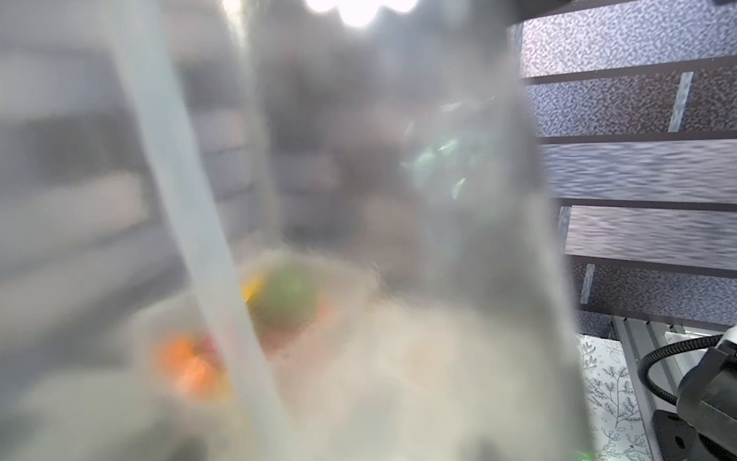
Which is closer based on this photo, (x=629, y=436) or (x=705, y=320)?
(x=629, y=436)

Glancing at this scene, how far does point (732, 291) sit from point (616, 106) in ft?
1.02

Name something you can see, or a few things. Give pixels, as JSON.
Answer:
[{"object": "bottle", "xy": [371, 268]}]

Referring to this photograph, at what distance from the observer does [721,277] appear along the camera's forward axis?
22.21 inches

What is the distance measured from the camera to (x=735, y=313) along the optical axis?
57.1cm

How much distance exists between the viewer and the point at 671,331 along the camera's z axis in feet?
1.93

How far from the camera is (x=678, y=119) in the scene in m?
0.53

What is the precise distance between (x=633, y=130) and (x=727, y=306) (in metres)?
0.29

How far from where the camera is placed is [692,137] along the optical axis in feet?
1.74

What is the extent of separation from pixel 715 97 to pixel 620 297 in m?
0.29

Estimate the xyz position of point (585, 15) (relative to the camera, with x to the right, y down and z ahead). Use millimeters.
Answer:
(299, -279, 536)

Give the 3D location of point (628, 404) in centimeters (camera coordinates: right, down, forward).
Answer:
(32.3, 20.6, 45.5)

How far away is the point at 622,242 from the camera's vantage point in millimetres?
598

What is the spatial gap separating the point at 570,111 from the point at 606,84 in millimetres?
50

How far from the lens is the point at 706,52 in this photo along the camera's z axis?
0.50 metres

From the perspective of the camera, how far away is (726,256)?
1.821 ft

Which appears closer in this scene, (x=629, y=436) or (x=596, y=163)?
(x=629, y=436)

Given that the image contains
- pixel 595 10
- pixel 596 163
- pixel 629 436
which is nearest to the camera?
pixel 629 436
